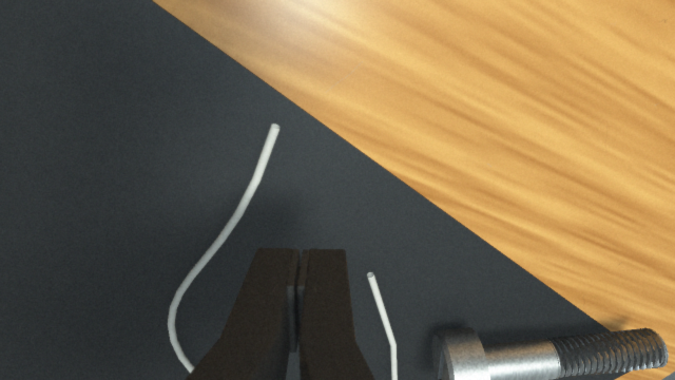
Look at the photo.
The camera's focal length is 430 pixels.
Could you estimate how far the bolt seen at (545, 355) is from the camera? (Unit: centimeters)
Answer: 21.1 centimeters
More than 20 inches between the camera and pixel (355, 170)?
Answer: No
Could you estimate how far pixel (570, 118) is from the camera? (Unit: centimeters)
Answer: 16.2 centimeters
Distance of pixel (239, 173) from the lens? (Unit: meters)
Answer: 0.164 meters
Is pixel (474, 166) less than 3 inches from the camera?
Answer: No
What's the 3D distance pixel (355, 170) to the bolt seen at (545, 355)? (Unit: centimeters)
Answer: 13.8 centimeters
